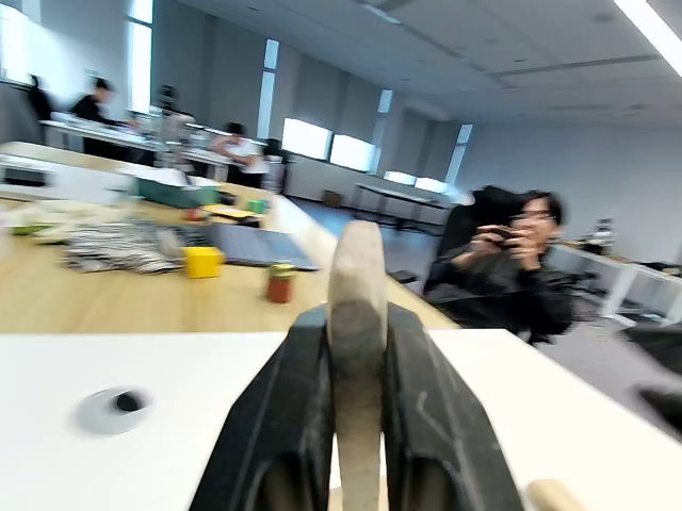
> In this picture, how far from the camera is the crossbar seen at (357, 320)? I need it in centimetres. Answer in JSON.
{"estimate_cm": 6.9}
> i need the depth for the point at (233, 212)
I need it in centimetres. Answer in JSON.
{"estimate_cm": 107.6}
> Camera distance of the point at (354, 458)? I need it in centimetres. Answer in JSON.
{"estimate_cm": 8.6}
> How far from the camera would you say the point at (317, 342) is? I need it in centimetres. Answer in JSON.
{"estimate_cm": 7.2}
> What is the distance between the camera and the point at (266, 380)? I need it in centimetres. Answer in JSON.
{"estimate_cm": 6.3}
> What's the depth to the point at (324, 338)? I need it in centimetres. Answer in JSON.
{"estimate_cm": 7.4}
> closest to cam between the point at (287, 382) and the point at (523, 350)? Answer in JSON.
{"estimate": "point at (287, 382)"}
